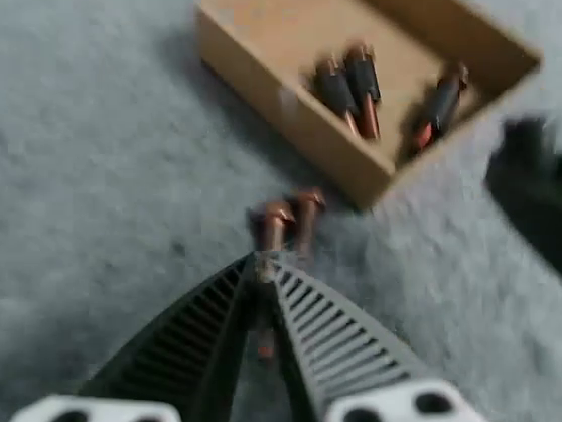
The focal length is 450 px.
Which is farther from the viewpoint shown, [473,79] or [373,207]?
[473,79]

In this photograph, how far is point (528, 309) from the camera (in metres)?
0.236

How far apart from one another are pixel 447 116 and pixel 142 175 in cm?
18.7

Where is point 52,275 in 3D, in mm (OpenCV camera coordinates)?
(-106, 30, 212)

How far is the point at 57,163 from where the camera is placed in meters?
0.245

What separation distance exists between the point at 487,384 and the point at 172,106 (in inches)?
8.96

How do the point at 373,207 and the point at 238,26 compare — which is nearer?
the point at 373,207

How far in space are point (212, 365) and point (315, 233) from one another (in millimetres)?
156

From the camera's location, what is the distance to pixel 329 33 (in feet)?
1.096

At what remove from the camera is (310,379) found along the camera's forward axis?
0.084 meters

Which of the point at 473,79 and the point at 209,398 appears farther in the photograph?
the point at 473,79

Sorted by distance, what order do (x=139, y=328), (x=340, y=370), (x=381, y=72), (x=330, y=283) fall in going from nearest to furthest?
(x=340, y=370), (x=139, y=328), (x=330, y=283), (x=381, y=72)

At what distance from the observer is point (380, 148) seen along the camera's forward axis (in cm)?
27.9

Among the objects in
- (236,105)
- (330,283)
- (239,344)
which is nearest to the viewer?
(239,344)

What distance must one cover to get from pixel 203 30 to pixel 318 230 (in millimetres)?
142

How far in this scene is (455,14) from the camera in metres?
0.306

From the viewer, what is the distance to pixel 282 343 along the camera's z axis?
102mm

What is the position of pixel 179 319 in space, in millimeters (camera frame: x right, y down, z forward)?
(-23, 25, 105)

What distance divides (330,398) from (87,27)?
1.024 ft

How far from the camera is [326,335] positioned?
9.6 cm

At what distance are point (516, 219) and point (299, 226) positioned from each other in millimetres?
106

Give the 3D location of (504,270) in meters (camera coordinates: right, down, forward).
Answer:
(0.120, 0.032, 0.246)

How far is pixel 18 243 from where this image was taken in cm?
21.8
